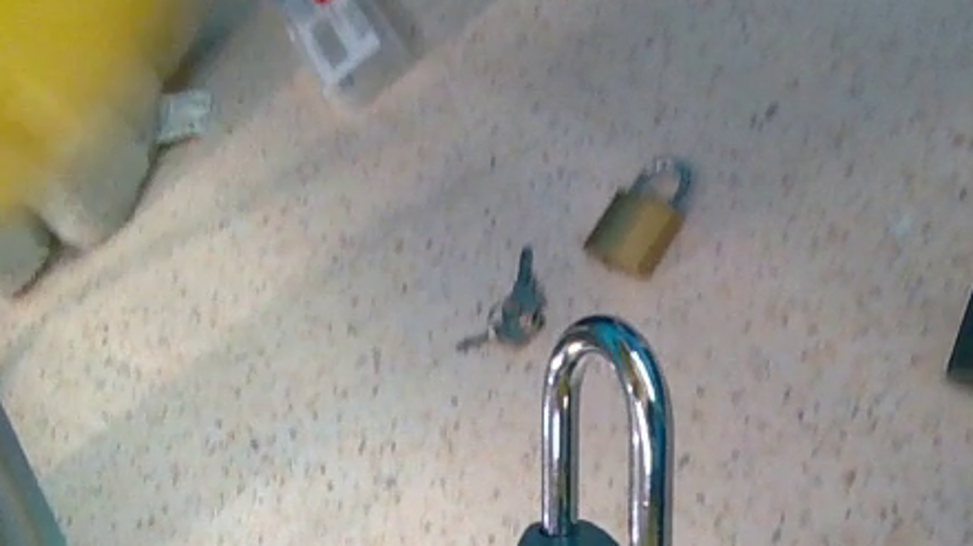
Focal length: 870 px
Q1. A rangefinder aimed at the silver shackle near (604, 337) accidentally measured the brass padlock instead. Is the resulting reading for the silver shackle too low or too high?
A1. too high

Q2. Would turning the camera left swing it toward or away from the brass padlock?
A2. away from

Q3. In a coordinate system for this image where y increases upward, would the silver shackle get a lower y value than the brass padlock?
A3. yes

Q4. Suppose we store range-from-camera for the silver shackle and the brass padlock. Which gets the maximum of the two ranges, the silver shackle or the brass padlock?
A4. the brass padlock

